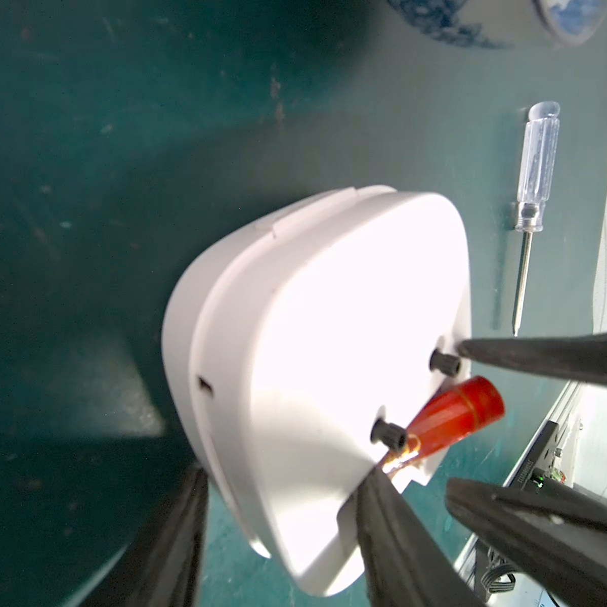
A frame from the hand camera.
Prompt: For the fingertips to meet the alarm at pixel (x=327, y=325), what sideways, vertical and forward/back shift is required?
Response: 0.4 inches right, 2.0 inches up, 0.0 inches forward

